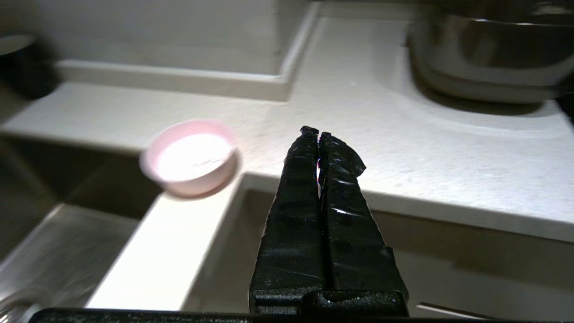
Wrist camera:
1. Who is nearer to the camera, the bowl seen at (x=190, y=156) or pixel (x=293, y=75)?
the bowl seen at (x=190, y=156)
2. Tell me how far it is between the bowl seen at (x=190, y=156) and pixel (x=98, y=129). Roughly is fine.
That's roughly 21 centimetres.
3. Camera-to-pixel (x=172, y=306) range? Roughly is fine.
It's 30 centimetres away.
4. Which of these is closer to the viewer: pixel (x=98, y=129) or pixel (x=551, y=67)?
The nearer one is pixel (x=551, y=67).
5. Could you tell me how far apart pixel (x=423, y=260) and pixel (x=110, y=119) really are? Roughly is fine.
Roughly 59 centimetres.
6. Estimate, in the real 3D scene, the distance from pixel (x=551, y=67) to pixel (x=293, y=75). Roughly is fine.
Approximately 39 centimetres.
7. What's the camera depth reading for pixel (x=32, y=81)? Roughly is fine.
56 centimetres from the camera.
